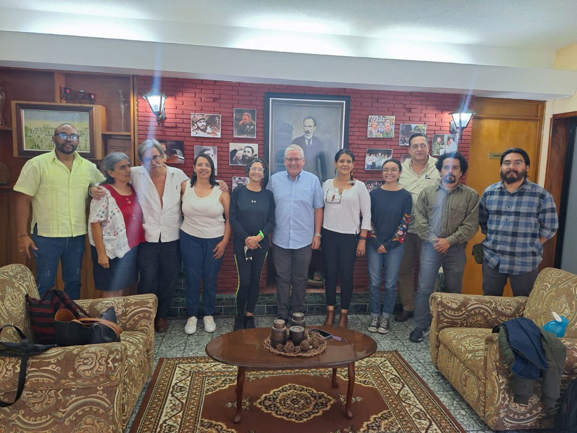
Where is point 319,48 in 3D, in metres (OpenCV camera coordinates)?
(0.34, -1.87, 4.29)

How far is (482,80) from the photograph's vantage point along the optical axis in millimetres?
4348

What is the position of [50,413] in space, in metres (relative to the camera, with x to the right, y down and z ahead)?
(-1.14, 0.94, 1.83)

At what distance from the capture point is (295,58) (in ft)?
13.2

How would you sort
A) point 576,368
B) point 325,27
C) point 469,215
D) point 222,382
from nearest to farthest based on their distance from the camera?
1. point 576,368
2. point 222,382
3. point 469,215
4. point 325,27

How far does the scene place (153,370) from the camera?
2.87 m

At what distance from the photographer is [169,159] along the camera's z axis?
166 inches

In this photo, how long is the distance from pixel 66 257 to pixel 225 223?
1371mm

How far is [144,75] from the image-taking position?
160 inches

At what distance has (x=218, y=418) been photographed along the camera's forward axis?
7.57 ft

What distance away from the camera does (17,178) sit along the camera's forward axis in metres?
4.04

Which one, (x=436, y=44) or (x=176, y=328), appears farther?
(x=436, y=44)

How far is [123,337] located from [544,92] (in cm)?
499

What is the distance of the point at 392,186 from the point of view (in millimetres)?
3627

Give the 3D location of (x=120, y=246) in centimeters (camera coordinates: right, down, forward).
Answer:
(-140, 25, 318)

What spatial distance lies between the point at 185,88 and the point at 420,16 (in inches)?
99.0

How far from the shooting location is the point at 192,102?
13.9ft

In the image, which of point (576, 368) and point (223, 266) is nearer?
point (576, 368)

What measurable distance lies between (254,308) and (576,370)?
2.44 m

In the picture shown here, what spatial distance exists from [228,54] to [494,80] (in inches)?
118

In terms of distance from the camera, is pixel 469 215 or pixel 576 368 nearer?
pixel 576 368

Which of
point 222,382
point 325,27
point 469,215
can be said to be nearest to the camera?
point 222,382

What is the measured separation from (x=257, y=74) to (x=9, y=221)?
9.92 feet
